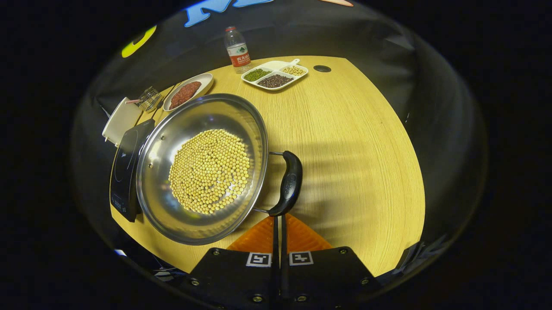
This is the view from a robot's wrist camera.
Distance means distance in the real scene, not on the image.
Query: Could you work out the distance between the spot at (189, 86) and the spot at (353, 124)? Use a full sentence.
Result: The actual distance between the spot at (189, 86) and the spot at (353, 124) is close to 51.2cm.
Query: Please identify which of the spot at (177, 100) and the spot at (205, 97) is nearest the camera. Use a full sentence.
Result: Comparing the spot at (177, 100) and the spot at (205, 97), the smaller distance from the camera belongs to the spot at (205, 97).
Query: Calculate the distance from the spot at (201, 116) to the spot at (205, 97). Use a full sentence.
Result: In the real scene, the spot at (201, 116) and the spot at (205, 97) are separated by 4.7cm, point to point.
